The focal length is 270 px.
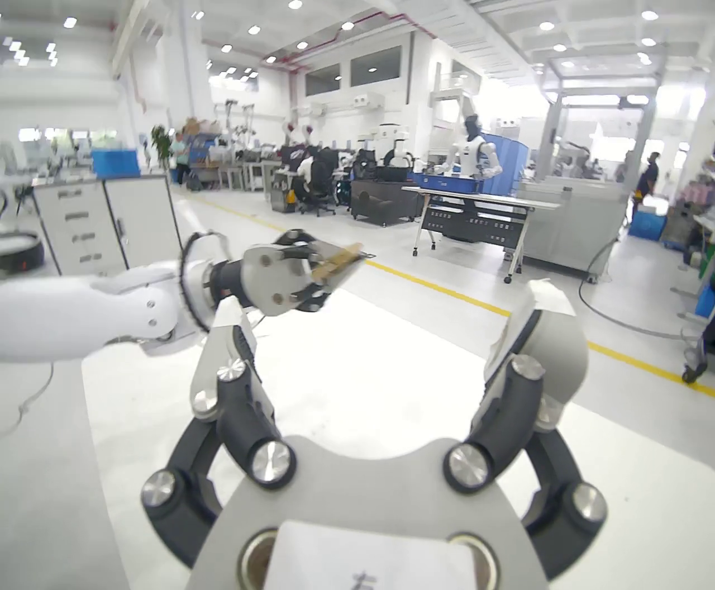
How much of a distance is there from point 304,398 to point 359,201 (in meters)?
4.514

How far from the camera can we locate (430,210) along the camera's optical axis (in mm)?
2886

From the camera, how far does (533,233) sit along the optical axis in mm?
2769

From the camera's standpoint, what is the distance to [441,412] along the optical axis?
0.440 meters

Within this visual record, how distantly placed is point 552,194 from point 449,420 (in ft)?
9.407

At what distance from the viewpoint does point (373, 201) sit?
4372 millimetres

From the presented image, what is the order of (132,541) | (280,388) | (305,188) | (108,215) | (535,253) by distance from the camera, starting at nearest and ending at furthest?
(132,541), (280,388), (108,215), (535,253), (305,188)

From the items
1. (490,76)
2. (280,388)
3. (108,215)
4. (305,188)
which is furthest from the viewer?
(490,76)

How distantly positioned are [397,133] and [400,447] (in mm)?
4200

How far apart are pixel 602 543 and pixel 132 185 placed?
268.1 centimetres

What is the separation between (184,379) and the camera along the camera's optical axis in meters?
0.478

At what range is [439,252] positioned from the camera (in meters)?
3.278

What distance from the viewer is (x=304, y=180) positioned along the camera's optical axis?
516.3 centimetres

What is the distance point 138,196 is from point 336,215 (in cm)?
361.0

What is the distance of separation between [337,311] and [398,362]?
0.233 metres

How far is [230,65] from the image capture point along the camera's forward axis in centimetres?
581.4

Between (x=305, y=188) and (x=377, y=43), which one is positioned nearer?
(x=305, y=188)

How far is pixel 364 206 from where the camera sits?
180.10 inches

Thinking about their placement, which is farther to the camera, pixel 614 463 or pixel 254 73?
pixel 254 73

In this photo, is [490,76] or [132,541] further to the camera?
[490,76]

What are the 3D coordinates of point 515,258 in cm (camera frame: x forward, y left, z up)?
(256.9, -139.9, 23.7)

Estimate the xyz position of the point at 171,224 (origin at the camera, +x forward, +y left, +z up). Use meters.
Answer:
(2.025, 1.568, 0.468)

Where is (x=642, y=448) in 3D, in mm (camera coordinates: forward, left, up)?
(381, -415, -252)
